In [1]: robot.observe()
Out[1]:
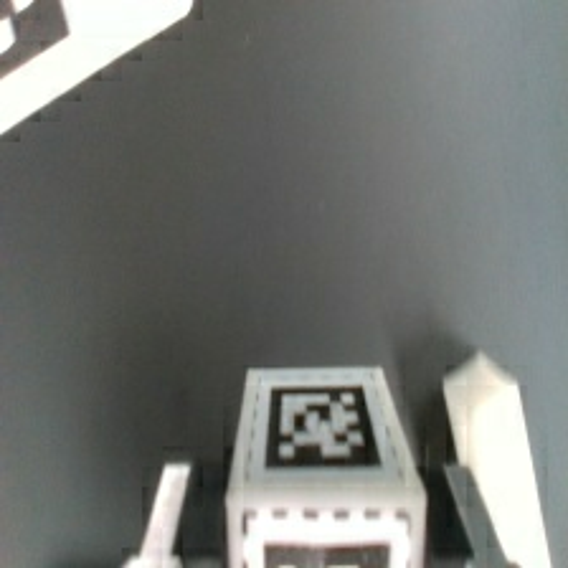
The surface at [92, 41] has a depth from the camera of 17.9 centimetres.
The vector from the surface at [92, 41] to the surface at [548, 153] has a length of 22.0 centimetres.
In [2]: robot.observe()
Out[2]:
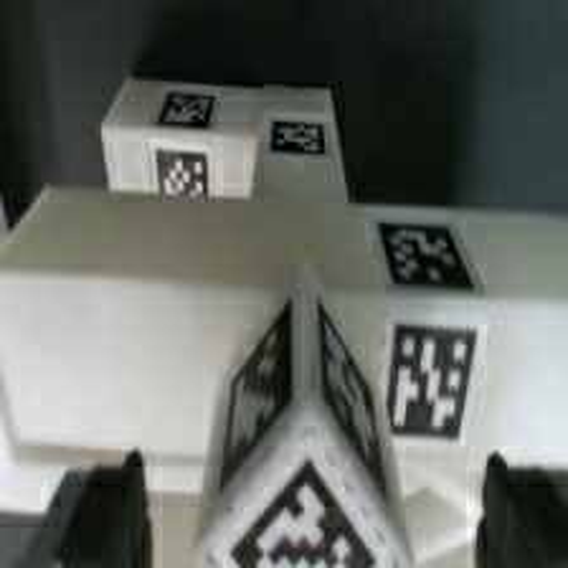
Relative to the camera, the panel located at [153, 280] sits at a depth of 10.3 centimetres.
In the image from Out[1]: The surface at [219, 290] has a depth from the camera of 19.5 centimetres.
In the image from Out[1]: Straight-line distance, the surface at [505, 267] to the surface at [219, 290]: 14.5 centimetres.
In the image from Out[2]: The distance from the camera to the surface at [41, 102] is 18.9 centimetres.
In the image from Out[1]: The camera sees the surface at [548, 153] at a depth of 20.1 centimetres.
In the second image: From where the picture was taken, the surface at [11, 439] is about 11.5 centimetres away.
